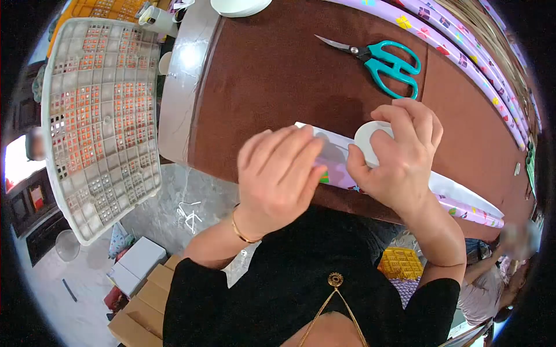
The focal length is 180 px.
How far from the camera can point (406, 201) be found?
151 mm

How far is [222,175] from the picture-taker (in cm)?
25.4

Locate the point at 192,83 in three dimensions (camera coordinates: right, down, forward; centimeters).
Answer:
(-12.5, -13.1, 21.4)

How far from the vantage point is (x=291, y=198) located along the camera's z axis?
167 millimetres

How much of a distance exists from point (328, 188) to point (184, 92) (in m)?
0.271

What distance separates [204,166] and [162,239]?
1.846 m

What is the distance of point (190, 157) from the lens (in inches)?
9.99

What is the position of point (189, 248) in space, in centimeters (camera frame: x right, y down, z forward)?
(-15.9, 13.6, 26.9)

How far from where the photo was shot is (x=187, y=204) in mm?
1285

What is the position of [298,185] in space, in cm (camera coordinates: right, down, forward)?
(2.0, 1.2, 16.7)

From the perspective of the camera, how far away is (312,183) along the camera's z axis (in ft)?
0.584

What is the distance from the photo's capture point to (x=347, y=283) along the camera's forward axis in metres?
0.425

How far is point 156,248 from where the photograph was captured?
148.8 centimetres

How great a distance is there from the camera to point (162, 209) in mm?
1377
